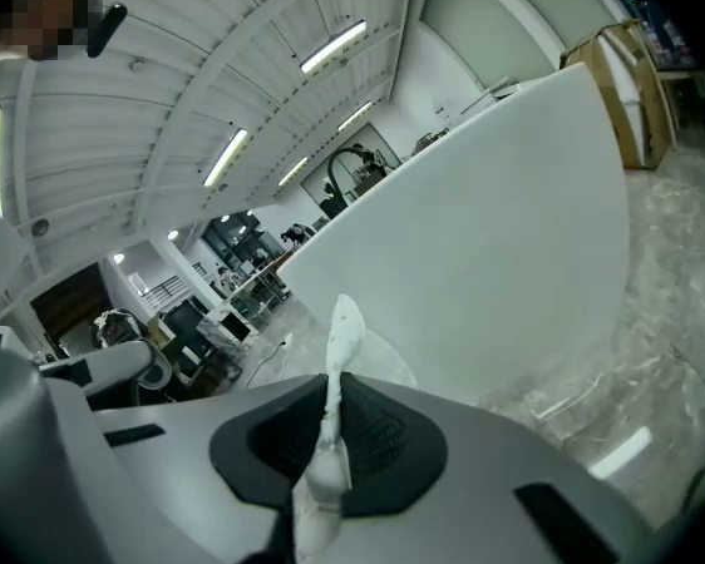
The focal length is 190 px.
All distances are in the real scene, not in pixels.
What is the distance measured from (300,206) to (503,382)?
596.0 cm

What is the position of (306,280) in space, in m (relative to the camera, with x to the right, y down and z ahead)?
(-0.077, -0.003, 0.310)

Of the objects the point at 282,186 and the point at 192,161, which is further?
the point at 282,186

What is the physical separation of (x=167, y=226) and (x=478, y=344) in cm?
453.8

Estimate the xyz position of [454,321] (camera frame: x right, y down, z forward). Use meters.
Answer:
(0.183, 0.070, 0.316)

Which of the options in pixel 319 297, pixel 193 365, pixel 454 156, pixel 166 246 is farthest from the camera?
pixel 166 246

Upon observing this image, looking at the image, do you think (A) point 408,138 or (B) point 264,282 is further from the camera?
(A) point 408,138

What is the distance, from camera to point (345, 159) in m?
5.16

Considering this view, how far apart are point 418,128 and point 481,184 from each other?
20.722ft

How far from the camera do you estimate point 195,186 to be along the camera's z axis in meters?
2.60

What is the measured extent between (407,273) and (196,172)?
402.6 cm

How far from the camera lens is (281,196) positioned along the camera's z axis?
17.163 feet

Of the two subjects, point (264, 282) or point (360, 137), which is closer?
point (264, 282)

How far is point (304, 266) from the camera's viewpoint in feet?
0.98

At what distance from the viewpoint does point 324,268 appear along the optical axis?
29.7cm

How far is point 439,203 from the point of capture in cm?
23.8

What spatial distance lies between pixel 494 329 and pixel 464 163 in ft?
0.97

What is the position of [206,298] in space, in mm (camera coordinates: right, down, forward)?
(-2511, 296, 2724)

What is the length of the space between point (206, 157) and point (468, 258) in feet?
13.00

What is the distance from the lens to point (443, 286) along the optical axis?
11.45 inches

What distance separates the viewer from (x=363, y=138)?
4.94 meters

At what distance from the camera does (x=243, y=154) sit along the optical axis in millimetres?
3109

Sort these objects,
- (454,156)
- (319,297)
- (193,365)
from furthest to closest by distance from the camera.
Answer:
(193,365) > (319,297) > (454,156)
